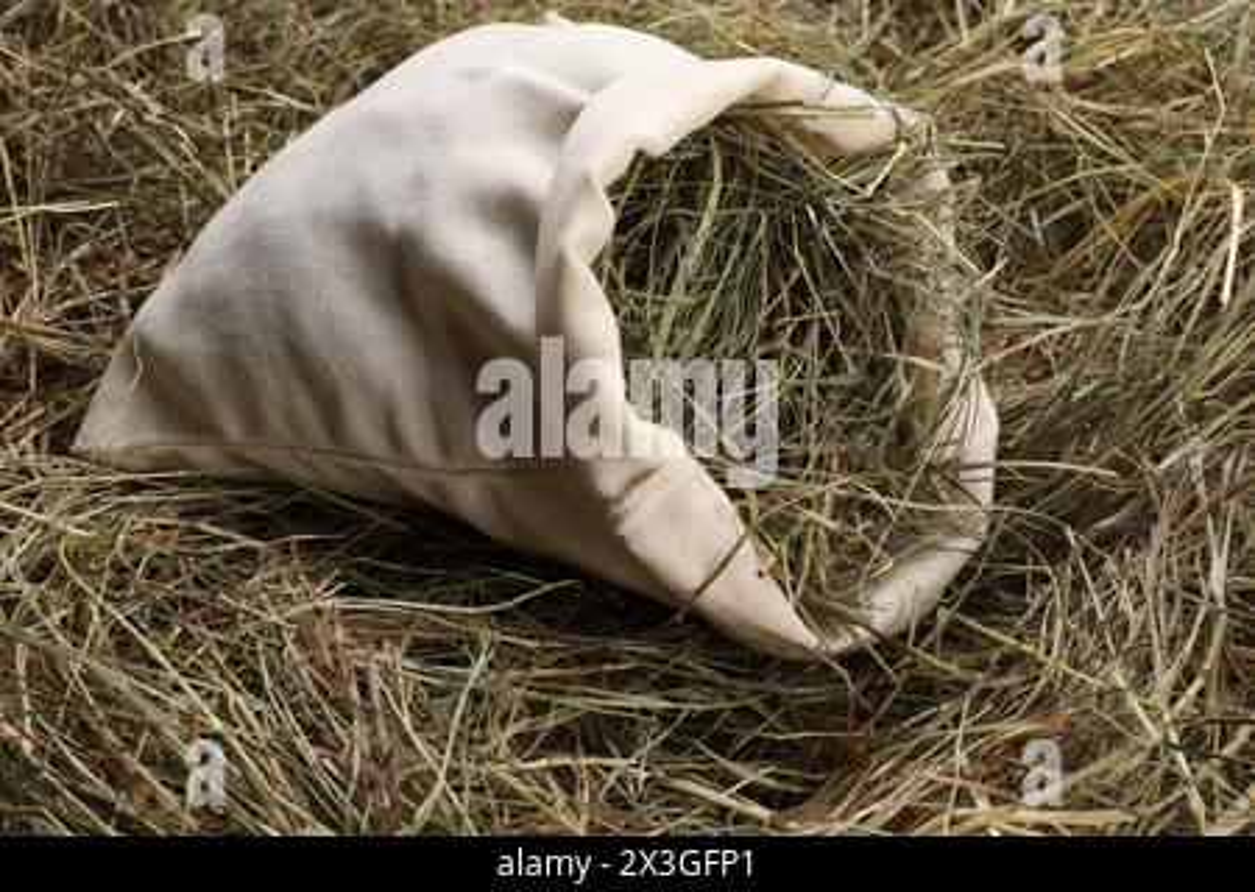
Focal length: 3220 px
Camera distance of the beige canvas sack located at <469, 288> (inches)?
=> About 43.3 inches.
